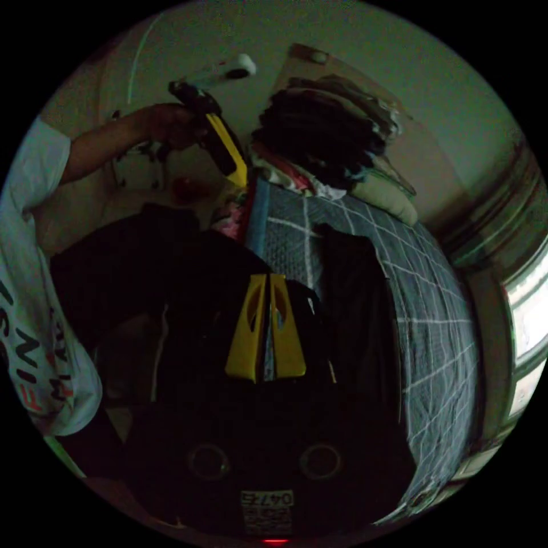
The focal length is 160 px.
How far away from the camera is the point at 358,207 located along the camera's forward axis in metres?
0.65

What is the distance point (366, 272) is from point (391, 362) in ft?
0.89

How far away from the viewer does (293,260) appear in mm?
380

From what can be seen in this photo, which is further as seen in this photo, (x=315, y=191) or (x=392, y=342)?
(x=315, y=191)

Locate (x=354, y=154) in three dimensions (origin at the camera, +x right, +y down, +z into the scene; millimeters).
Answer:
(256, -377, 374)

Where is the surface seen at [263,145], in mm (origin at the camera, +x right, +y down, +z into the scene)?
(-33, -505, 499)

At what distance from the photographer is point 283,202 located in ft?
1.53

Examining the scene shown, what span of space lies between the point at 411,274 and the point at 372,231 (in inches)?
10.74

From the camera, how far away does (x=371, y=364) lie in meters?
0.32

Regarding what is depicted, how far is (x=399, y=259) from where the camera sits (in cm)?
57.9

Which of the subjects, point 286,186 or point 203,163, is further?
point 203,163

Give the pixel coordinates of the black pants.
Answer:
(171, 274)

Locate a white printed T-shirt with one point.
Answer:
(35, 319)

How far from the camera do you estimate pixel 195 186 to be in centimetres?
112.5

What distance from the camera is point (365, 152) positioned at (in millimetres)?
379

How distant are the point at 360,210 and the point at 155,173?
1598 mm

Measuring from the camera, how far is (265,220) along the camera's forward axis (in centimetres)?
40.4

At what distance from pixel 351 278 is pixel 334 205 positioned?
33.1cm

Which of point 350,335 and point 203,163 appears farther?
point 203,163
